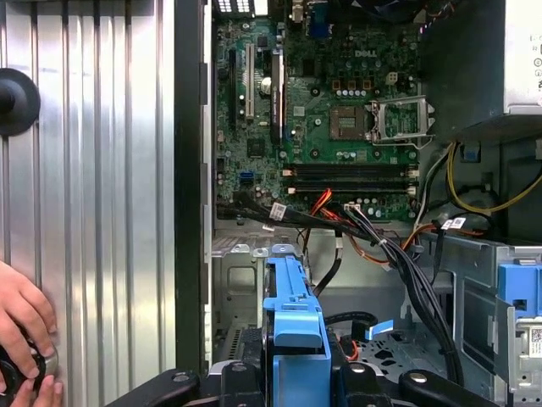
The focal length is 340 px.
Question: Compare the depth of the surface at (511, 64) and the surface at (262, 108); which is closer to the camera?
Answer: The surface at (511, 64) is nearer.

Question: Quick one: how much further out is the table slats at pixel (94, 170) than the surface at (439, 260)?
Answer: Roughly 3.6 inches.

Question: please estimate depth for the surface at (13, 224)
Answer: Around 16.8 inches.

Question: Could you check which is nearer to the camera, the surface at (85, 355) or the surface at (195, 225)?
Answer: The closer one is the surface at (195, 225).

